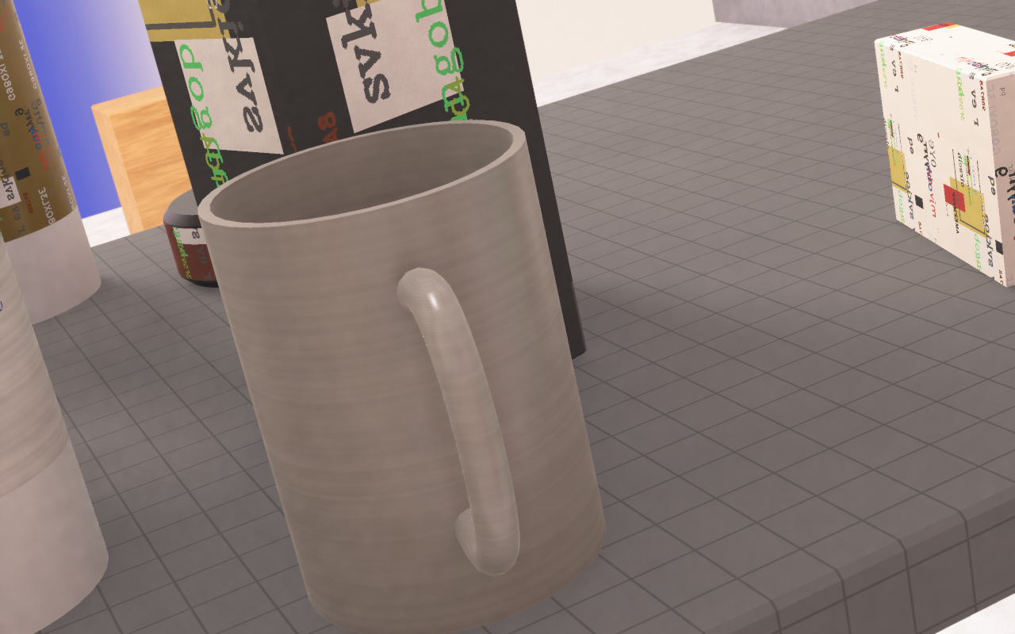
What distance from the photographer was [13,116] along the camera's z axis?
675 millimetres

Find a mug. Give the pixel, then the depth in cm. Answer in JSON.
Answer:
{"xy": [381, 383], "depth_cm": 34.6}

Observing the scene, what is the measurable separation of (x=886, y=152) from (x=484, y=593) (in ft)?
1.23

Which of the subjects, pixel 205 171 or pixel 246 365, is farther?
pixel 205 171

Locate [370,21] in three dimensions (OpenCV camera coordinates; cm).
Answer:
(-4.0, -8.6, 44.3)

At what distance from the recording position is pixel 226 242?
0.35 m

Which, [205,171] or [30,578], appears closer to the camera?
[30,578]

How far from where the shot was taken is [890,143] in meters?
0.57

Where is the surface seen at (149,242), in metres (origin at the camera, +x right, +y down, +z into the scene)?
(-0.187, -0.039, 0.791)

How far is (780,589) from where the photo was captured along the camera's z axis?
35.6 centimetres

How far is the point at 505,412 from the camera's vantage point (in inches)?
14.04

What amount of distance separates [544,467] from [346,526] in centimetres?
4.9

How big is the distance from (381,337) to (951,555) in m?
0.15

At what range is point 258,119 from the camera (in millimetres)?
440

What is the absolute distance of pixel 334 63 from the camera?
43.6cm

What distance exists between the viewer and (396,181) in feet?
1.35

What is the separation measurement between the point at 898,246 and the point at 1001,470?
18.1cm
